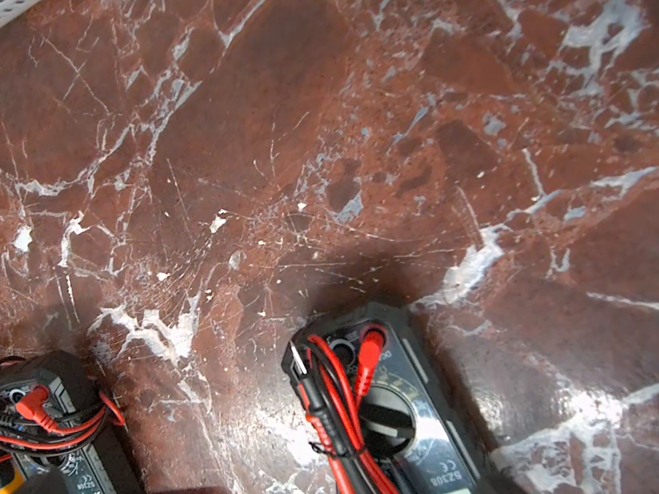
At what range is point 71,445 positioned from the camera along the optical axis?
240 millimetres

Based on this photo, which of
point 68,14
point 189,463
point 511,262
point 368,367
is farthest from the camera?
point 189,463

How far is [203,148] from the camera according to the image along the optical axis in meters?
0.233

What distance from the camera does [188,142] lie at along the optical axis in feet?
0.769

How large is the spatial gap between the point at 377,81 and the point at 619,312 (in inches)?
5.48

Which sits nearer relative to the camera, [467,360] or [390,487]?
[390,487]

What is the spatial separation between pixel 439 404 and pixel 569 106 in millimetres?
128

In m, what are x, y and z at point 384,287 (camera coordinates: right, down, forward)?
(0.026, 0.019, 0.222)

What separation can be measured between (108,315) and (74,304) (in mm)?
30

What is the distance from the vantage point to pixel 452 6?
195 millimetres

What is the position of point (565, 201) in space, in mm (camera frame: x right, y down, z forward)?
(97, -18, 198)

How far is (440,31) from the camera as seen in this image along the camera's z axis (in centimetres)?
19.7

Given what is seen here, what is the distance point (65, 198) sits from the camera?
262 millimetres

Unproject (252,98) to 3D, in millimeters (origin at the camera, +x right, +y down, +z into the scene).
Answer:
(-42, -73, 221)

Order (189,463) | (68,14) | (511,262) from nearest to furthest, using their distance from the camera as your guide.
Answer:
1. (511,262)
2. (68,14)
3. (189,463)

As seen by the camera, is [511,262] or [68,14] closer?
[511,262]

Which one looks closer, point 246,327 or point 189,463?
point 246,327

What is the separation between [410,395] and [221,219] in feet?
0.425

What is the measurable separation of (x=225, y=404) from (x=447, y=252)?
0.506ft

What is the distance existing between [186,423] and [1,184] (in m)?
0.204

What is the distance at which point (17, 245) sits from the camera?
278 mm

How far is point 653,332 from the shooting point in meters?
0.199

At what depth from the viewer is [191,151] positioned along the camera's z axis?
23.5cm
